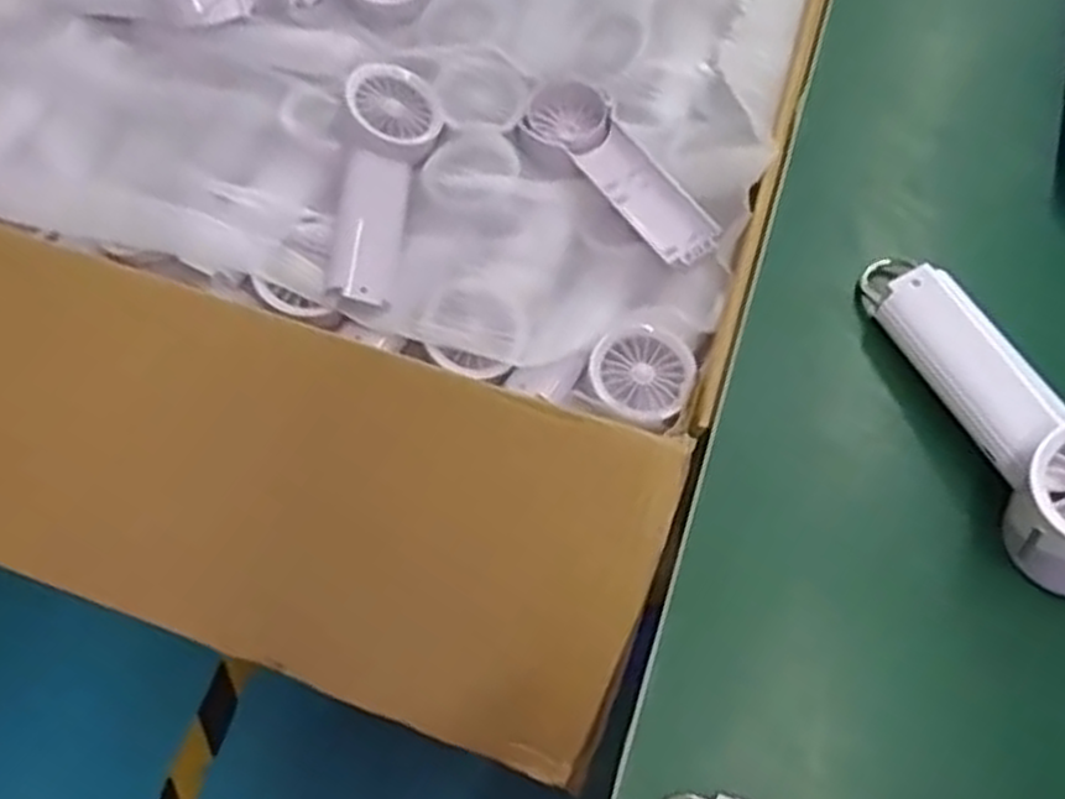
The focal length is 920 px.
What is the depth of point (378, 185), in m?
0.551
